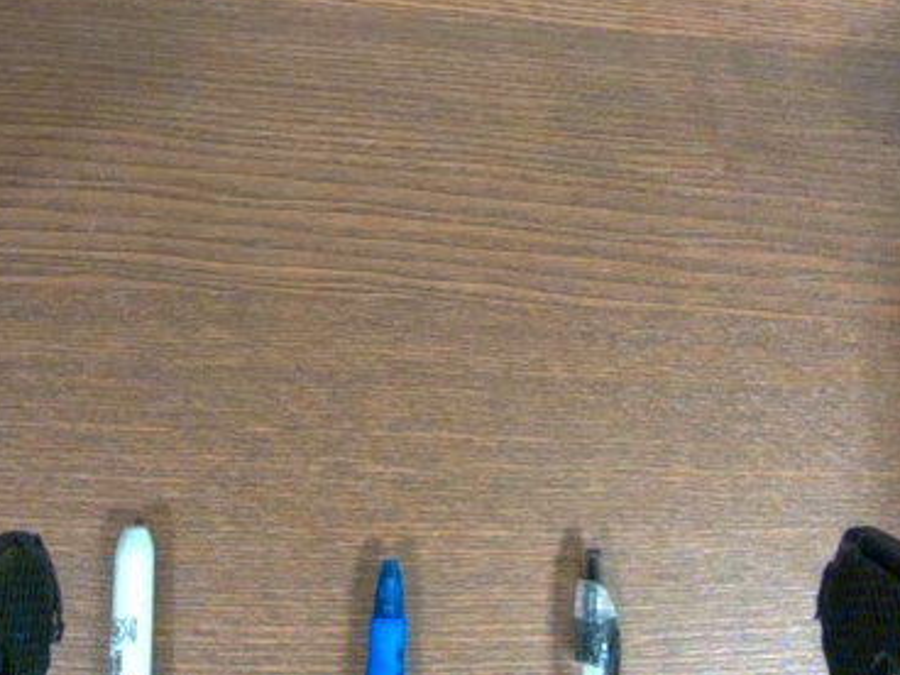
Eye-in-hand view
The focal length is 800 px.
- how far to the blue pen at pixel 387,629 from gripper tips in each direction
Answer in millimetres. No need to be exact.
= left: 19, then down: 117, then forward: 93
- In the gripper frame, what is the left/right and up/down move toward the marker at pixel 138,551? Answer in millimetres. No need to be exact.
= left: 92, then down: 98
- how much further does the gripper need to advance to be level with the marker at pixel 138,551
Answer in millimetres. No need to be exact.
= 104
